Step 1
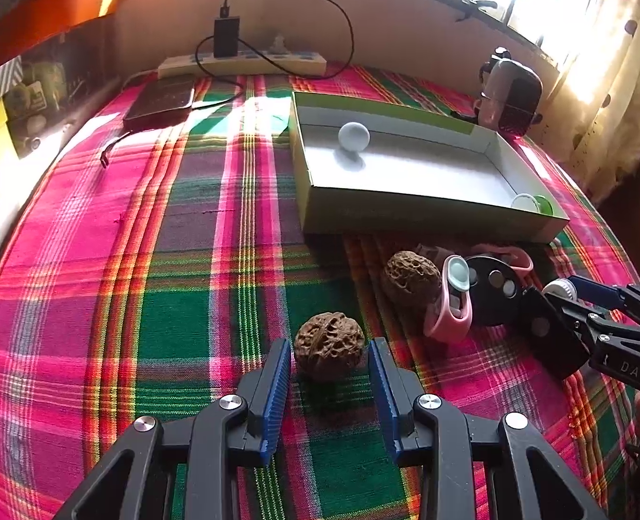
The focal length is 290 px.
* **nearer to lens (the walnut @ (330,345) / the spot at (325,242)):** walnut @ (330,345)
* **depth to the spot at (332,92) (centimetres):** 34.4
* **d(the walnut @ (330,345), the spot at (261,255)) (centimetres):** 7.1
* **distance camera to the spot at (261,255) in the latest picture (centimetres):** 15.9
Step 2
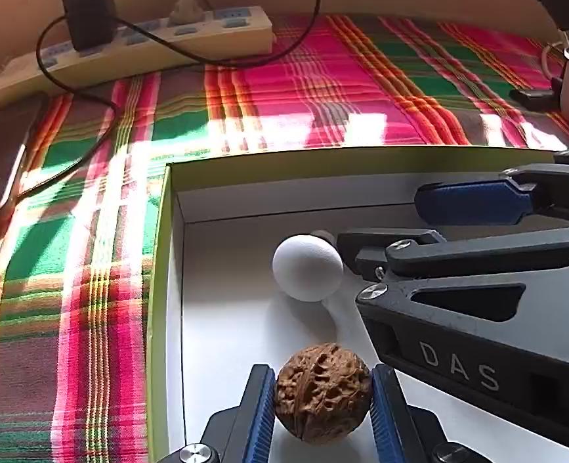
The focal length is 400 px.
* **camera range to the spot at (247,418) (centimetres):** 8.9
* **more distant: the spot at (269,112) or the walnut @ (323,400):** spot at (269,112)
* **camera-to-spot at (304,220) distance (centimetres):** 18.2
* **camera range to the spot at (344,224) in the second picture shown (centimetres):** 18.0
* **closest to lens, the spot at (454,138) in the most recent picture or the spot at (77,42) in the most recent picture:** spot at (454,138) in the most recent picture
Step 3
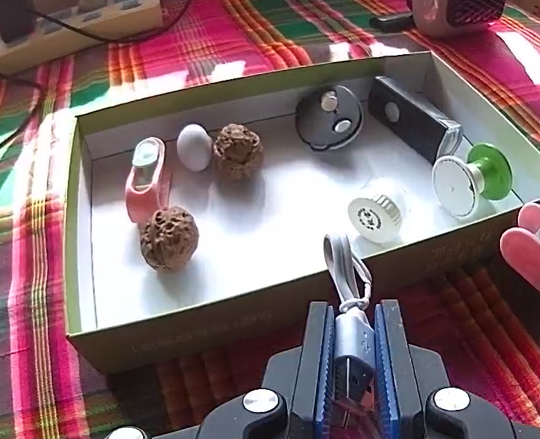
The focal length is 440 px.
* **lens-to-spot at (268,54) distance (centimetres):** 34.9
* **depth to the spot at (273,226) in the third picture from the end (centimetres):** 17.3
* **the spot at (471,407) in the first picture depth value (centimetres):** 11.9
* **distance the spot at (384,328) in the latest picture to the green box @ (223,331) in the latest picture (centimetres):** 8.4
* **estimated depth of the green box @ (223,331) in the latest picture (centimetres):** 17.2
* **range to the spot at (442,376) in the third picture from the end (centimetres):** 12.9
